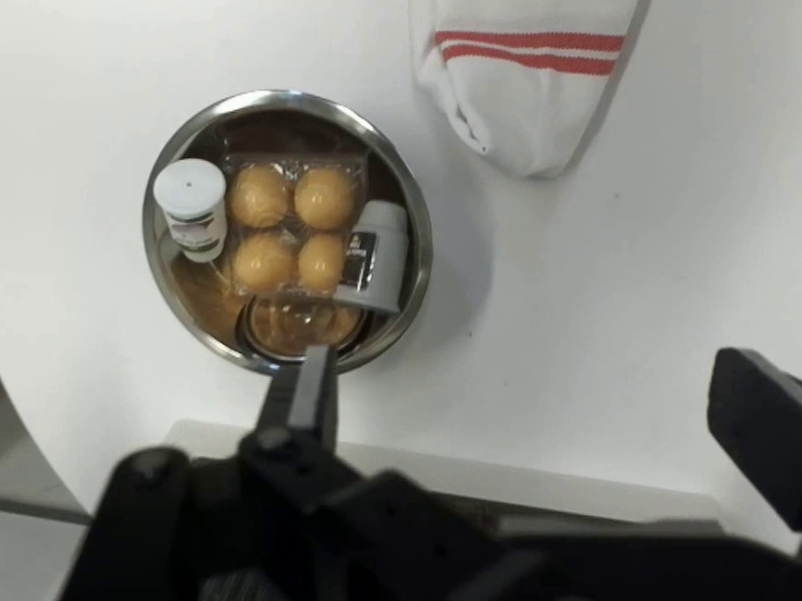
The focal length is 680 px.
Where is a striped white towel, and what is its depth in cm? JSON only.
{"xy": [530, 95], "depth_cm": 43.6}
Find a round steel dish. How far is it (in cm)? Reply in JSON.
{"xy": [424, 243], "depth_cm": 46.6}
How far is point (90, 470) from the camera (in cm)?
65.0
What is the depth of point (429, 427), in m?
0.573
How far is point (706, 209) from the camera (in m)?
0.470
